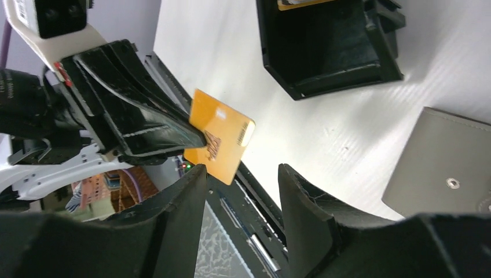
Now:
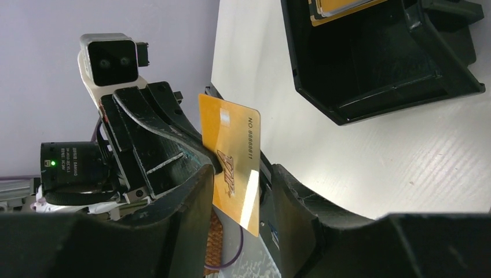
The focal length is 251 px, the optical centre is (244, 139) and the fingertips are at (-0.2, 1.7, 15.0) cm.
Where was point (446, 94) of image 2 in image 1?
[380, 79]
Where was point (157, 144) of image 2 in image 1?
[130, 110]
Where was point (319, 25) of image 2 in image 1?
[285, 10]
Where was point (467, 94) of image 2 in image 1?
[393, 81]
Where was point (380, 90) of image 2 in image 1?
[332, 72]
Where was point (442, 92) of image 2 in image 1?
[377, 78]
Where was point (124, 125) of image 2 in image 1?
[93, 92]
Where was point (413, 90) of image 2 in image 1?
[358, 75]
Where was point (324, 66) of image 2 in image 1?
[287, 47]
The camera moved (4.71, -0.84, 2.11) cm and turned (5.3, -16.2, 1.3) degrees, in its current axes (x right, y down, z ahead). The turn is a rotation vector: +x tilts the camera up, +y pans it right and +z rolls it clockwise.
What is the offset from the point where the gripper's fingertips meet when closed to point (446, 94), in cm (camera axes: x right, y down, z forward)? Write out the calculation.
Same point in image 1: (380, 79)
Lens distortion: small
Corrected for the turn = (380, 79) rotated by (-5.3, 16.2, -1.3) degrees = (486, 88)
Parallax in x = 486 - 446 = 40 px
Pixels from centre = 486 - 244 = 242 px
Depth = (focal length * move right - pixels from centre * move ahead) / parallax = (251 * 4.71 - 242 * 2.11) / 40 = (1182.21 - 510.62) / 40 = 671.59 / 40 = 16.8 cm
Right of the camera ~ 13.7 cm
Down from the camera ~ -3.1 cm
From the fingertips = (right, down, depth) - fingertips = (13.7, -3.1, 16.8) - (-0.2, 1.7, 15.0) = (13.9, -4.8, 1.8) cm
Between the fingers? no
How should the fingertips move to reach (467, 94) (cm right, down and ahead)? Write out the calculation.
Same point in image 1: (393, 81)
Lens distortion: small
Corrected for the turn = (393, 81) rotated by (-5.3, 16.2, -1.3) degrees = (506, 89)
Parallax in x = 506 - 467 = 39 px
Pixels from centre = 506 - 244 = 262 px
Depth = (focal length * move right - pixels from centre * move ahead) / parallax = (251 * 4.71 - 262 * 2.11) / 39 = (1182.21 - 552.82) / 39 = 629.39 / 39 = 16.1 cm
Right of the camera ~ 14.5 cm
Down from the camera ~ -3.0 cm
From the fingertips = (right, down, depth) - fingertips = (14.5, -3.0, 16.1) - (-0.2, 1.7, 15.0) = (14.7, -4.7, 1.1) cm
Between the fingers? no
